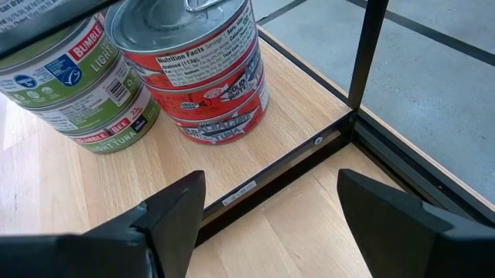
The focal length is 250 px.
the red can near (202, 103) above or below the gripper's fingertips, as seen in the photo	above
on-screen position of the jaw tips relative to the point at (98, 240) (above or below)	above
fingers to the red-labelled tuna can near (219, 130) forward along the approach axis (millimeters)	80
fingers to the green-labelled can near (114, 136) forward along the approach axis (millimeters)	106
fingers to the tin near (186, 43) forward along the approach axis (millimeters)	45
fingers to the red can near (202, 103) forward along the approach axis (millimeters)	66
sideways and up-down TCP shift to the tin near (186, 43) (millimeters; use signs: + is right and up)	(-41, 57)
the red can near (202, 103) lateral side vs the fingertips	left
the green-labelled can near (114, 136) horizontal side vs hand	left
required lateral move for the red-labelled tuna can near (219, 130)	left
